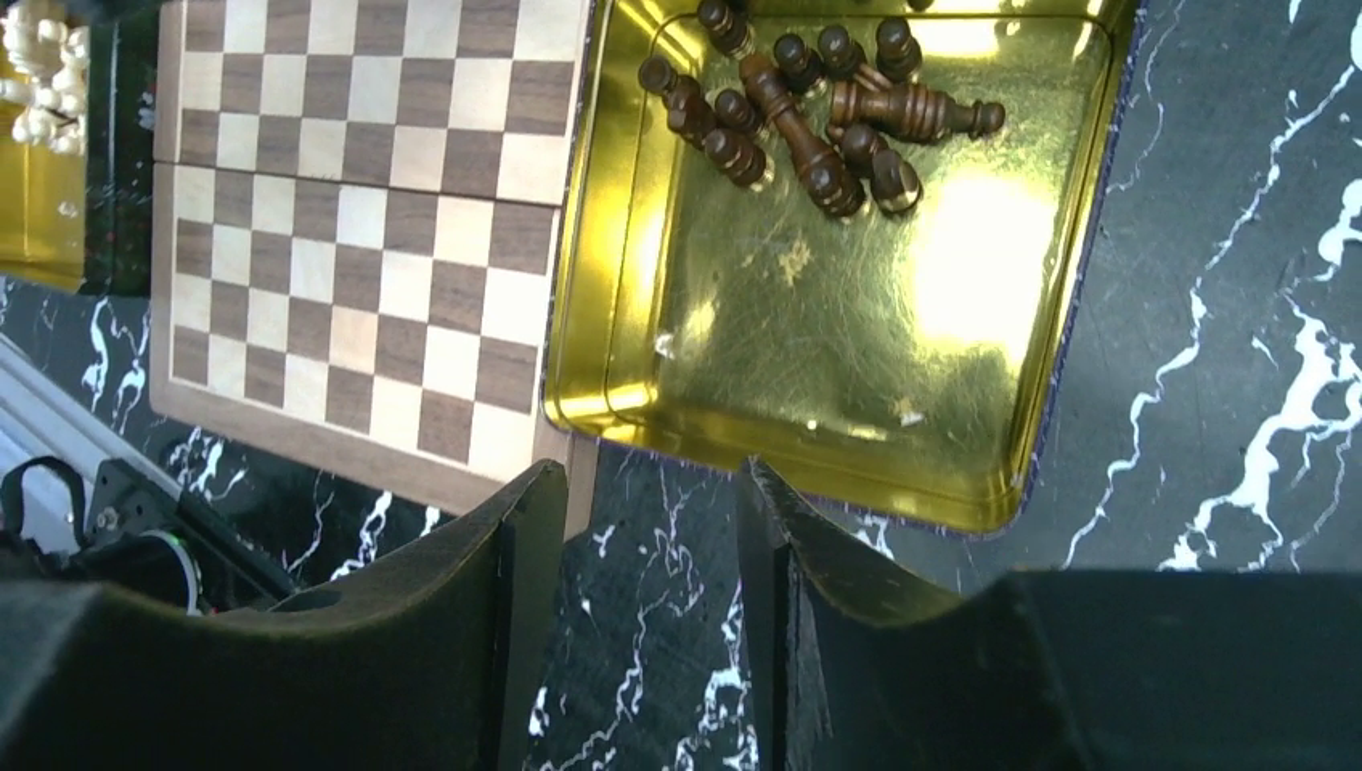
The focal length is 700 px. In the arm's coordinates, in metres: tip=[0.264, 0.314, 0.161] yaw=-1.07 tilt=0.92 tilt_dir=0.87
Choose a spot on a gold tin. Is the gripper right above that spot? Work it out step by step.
Gold tin: at (778, 333)
Going straight down, the gripper lands at: (805, 423)
Offset right in the image ≈ -0.011 m
Offset up in the image ≈ 0.036 m
Image right, in the arm's axes = (cos(yaw), sin(yaw)) = (cos(-1.07), sin(-1.07)) = (0.480, -0.877)
Image up, in the arm's axes = (-sin(yaw), cos(yaw)) = (0.877, 0.480)
Move = offset right × image right + offset up × image up = -0.011 × (0.480, -0.877) + 0.036 × (0.877, 0.480) = (0.026, 0.027) m
New position = tip + move = (0.264, 0.314) + (0.026, 0.027) = (0.290, 0.341) m
Length of the move = √(0.026² + 0.027²) = 0.037 m
Lined up (within 0.02 m)? 0.037 ≥ 0.02, so no
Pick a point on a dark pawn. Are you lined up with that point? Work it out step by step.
Dark pawn: at (797, 60)
Going straight down, the gripper lands at: (805, 423)
Offset right in the image ≈ 0.004 m
Offset up in the image ≈ 0.130 m
Image right, in the arm's axes = (cos(yaw), sin(yaw)) = (cos(-1.07), sin(-1.07)) = (0.480, -0.877)
Image up, in the arm's axes = (-sin(yaw), cos(yaw)) = (0.877, 0.480)
Move = offset right × image right + offset up × image up = 0.004 × (0.480, -0.877) + 0.130 × (0.877, 0.480) = (0.116, 0.059) m
New position = tip + move = (0.264, 0.314) + (0.116, 0.059) = (0.380, 0.373) m
Length of the move = √(0.116² + 0.059²) = 0.130 m
Lined up (within 0.02 m)? 0.130 ≥ 0.02, so no
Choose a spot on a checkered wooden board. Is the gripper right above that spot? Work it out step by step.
Checkered wooden board: at (362, 121)
Going straight down, the gripper lands at: (805, 423)
Offset right in the image ≈ -0.204 m
Offset up in the image ≈ 0.138 m
Image right, in the arm's axes = (cos(yaw), sin(yaw)) = (cos(-1.07), sin(-1.07)) = (0.480, -0.877)
Image up, in the arm's axes = (-sin(yaw), cos(yaw)) = (0.877, 0.480)
Move = offset right × image right + offset up × image up = -0.204 × (0.480, -0.877) + 0.138 × (0.877, 0.480) = (0.023, 0.245) m
New position = tip + move = (0.264, 0.314) + (0.023, 0.245) = (0.287, 0.559) m
Length of the move = √(0.023² + 0.245²) = 0.246 m
Lined up (within 0.02 m)? 0.246 ≥ 0.02, so no
